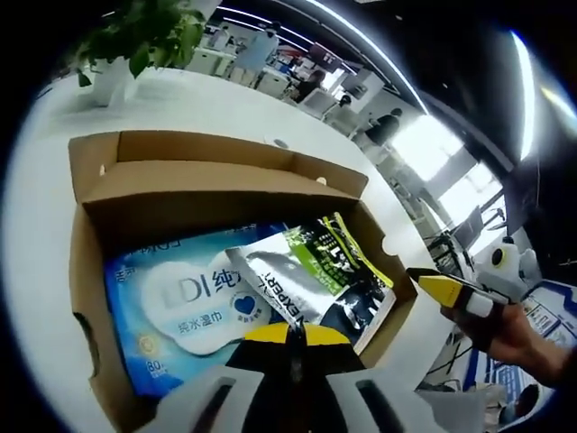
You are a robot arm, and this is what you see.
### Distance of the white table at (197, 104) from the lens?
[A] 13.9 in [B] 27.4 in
A

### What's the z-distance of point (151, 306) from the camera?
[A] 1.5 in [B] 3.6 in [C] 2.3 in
B

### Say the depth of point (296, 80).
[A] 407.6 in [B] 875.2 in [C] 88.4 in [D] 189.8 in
C

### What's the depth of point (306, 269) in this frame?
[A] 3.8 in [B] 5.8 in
B

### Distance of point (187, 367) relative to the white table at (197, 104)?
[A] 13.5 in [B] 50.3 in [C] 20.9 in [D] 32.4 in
C

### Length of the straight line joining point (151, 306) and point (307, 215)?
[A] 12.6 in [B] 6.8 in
B

